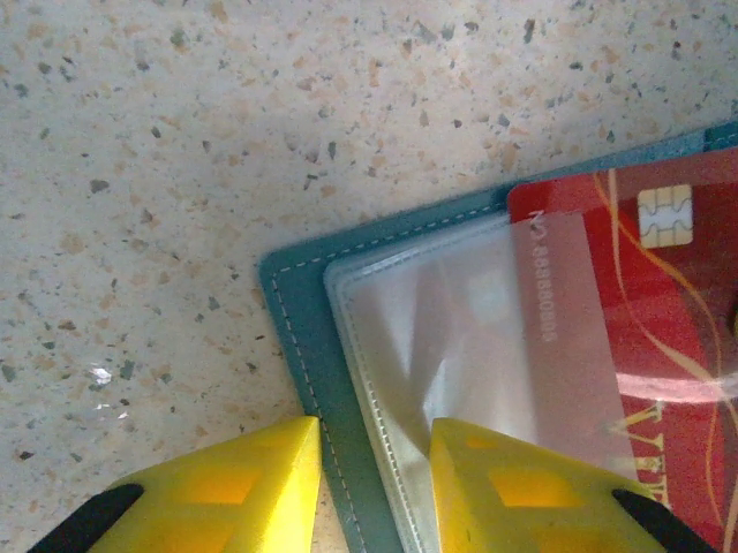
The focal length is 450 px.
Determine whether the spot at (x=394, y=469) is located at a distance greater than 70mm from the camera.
Yes
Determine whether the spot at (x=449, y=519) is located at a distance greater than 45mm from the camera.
Yes
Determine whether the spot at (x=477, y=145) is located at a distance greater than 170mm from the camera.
No
